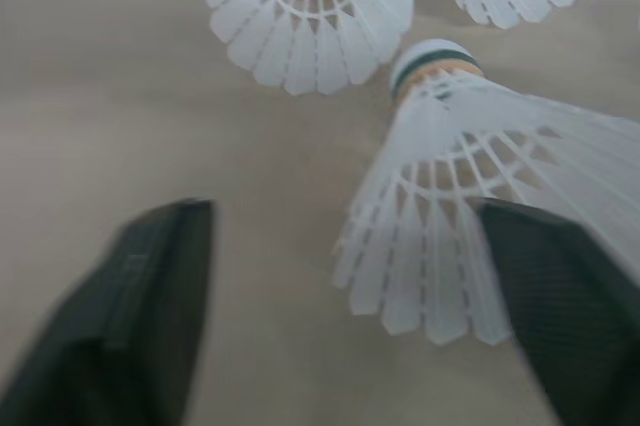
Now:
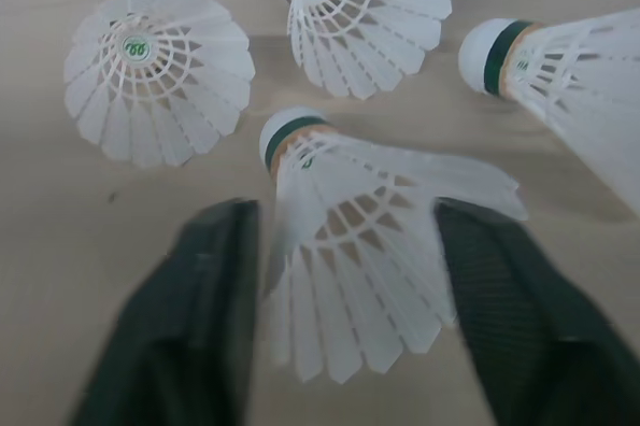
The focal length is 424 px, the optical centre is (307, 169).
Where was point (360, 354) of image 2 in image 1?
moved
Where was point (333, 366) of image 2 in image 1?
moved
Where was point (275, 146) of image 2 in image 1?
moved
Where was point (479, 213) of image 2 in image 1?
on the gripper
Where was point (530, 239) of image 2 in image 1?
on the gripper
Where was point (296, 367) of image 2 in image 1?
moved
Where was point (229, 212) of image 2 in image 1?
on the gripper
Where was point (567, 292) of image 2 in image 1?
on the gripper
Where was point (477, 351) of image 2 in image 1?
on the gripper
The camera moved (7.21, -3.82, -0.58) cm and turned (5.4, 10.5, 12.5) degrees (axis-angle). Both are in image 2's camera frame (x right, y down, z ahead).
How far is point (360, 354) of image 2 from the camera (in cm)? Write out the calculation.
Match in image 1: it moved, so can't triangulate
Depth by eye ~ 9.5 cm
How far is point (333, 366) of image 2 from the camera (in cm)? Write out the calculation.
Match in image 1: it moved, so can't triangulate
Depth by eye ~ 9.5 cm
